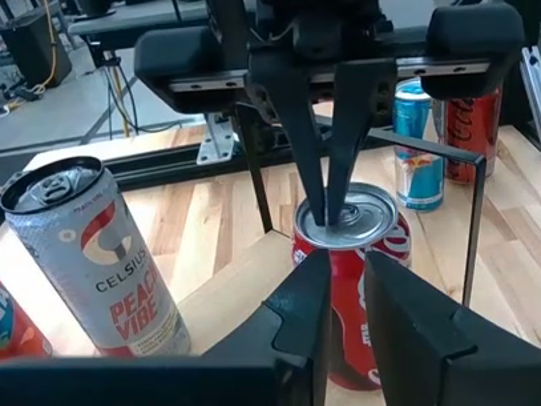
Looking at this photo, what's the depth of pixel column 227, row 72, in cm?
23.1cm
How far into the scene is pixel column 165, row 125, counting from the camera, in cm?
288.3cm
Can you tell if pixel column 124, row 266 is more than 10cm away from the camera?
yes
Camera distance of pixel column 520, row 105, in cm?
53.8cm
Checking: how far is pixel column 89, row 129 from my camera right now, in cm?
308.2cm
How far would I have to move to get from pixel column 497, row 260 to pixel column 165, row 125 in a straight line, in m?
2.709m
